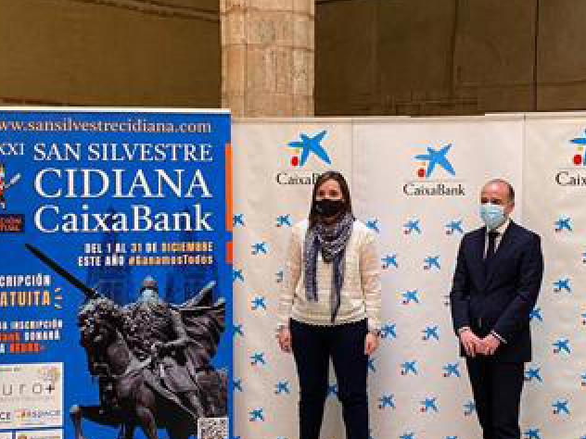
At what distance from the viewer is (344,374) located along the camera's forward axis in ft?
15.6

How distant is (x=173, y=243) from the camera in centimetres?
517

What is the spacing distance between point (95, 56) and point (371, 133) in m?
5.99

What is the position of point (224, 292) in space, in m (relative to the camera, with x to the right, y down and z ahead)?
(-0.38, 0.41, 5.23)

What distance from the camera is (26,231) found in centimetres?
504

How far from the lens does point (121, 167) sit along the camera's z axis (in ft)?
16.8

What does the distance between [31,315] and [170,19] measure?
261 inches

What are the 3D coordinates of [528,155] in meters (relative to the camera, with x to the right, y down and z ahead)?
(1.24, -0.34, 4.77)

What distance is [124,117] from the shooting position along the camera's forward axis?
513 centimetres

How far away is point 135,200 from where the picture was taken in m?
5.13

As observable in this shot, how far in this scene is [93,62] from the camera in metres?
10.3

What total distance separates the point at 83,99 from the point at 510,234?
6917 millimetres

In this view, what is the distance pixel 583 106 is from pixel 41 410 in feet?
22.4

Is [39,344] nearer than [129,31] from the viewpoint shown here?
Yes

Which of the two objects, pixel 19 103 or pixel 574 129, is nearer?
pixel 574 129

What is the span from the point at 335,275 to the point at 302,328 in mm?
334

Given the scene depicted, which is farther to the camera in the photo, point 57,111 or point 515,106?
point 515,106

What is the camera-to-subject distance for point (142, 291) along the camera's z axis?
513 cm

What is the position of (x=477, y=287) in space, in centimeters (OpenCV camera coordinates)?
(89, 33, 439)

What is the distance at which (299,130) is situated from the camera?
5.22 metres

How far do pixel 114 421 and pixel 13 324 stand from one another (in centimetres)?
75
